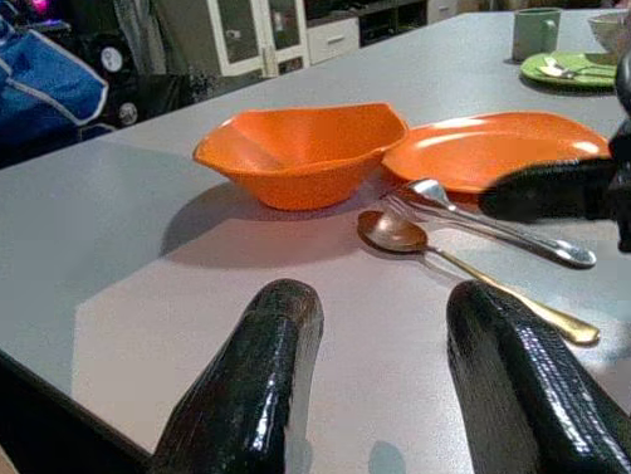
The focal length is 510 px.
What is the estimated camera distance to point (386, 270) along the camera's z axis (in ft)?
1.132

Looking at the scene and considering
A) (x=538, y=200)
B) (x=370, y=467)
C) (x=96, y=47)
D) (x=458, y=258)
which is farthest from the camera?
(x=96, y=47)

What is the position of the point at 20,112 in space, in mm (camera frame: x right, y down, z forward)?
(-419, -177, 754)

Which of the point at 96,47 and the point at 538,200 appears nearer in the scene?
the point at 538,200

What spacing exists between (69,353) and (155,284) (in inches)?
3.03

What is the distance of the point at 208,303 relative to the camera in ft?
1.104

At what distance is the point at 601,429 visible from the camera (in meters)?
0.056

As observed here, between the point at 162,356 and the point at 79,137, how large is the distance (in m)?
0.655

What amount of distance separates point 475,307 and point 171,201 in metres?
0.443

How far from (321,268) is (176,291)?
10.1cm

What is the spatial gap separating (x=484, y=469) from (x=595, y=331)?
8.71 inches

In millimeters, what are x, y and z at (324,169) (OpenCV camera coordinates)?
(7, -49, 377)

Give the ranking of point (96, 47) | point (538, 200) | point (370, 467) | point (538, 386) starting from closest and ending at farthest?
1. point (538, 386)
2. point (370, 467)
3. point (538, 200)
4. point (96, 47)

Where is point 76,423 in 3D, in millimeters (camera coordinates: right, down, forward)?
(-138, 107, 296)

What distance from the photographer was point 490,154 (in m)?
0.499

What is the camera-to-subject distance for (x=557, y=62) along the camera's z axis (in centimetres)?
78.4

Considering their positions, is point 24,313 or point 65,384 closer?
point 65,384

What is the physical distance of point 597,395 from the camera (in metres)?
0.061

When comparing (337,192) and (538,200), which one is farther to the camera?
(337,192)

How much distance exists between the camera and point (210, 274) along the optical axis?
0.369 metres

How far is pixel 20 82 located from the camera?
758mm

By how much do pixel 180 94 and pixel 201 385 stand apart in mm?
1061

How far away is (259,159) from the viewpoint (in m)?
0.494
